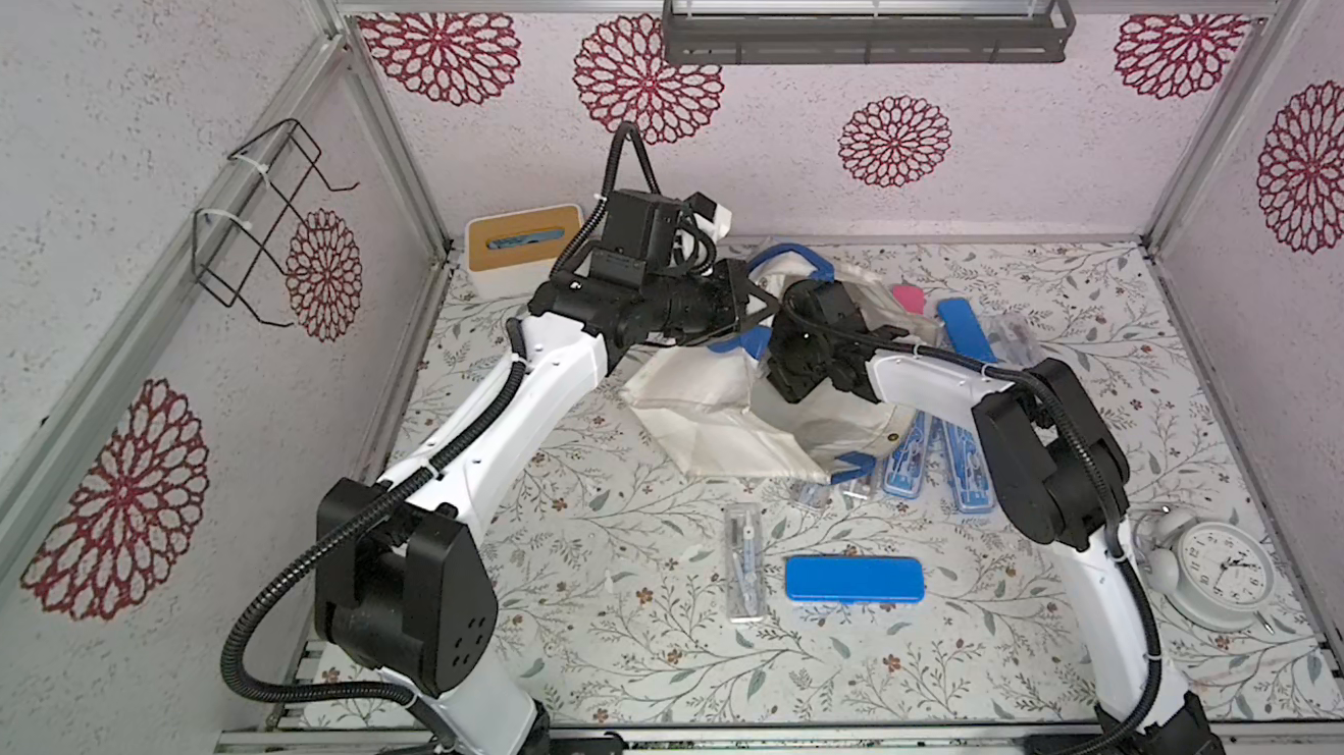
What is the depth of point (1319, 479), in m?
0.927
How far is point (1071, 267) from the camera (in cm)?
121.4
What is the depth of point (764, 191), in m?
1.216
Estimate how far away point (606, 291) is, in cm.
60.4
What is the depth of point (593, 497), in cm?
95.5
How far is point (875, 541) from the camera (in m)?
0.922
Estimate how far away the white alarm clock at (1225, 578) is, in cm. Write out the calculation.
Actual span ≈ 12.1 cm
Endpoints: (1216, 630), (1234, 525)
Apparent span = √((1234 − 1216)² + (630 − 525)²) = 107 px
Focal length ≈ 760 px
Distance from the camera = focal length × actual span ÷ apparent span = 760 × 12.1 ÷ 107 = 85.9 cm
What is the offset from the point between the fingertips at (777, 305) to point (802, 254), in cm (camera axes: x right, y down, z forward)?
2.9, -5.8, 4.9
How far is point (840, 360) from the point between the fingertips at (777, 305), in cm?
9.2
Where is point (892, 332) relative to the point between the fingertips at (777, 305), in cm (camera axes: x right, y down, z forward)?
12.4, 3.0, 0.2
